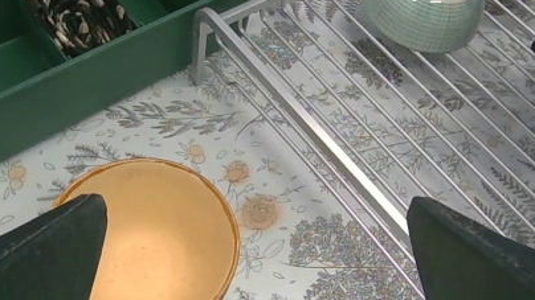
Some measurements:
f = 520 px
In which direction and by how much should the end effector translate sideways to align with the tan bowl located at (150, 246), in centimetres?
6.5 to the left
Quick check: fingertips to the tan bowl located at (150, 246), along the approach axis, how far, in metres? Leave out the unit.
0.069
